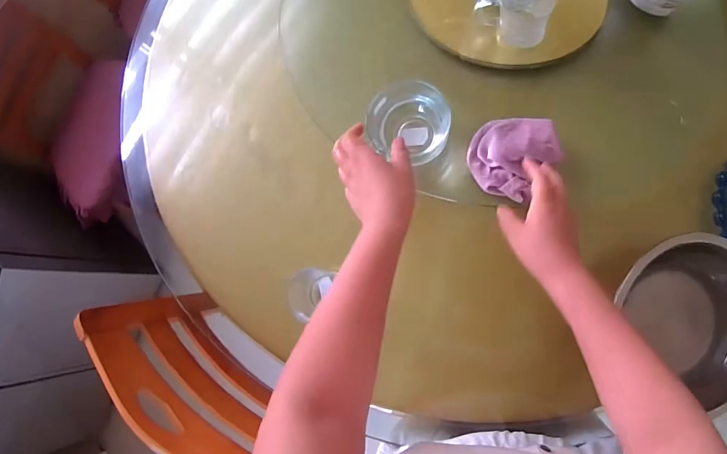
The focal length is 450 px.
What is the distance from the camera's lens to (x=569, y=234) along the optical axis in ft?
1.44

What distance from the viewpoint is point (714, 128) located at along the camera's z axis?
0.55 meters

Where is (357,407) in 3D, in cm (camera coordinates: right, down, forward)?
(-1.0, 15.1, 35.6)

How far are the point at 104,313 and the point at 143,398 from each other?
0.22 meters

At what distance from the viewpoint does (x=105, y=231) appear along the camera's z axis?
1292 mm

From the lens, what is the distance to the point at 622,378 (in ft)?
1.07

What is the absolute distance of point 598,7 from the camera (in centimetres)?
58.5

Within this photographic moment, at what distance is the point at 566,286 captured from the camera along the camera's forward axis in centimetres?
39.2

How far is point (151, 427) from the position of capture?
56.6cm

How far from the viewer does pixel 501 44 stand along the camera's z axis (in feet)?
2.06

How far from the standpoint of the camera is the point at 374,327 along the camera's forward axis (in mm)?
401

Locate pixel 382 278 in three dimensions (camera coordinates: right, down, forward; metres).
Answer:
(0.018, 0.048, 0.419)

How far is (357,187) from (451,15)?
0.35 metres

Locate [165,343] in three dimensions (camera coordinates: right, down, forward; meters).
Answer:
(-0.378, 0.202, 0.752)

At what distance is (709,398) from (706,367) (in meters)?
0.05
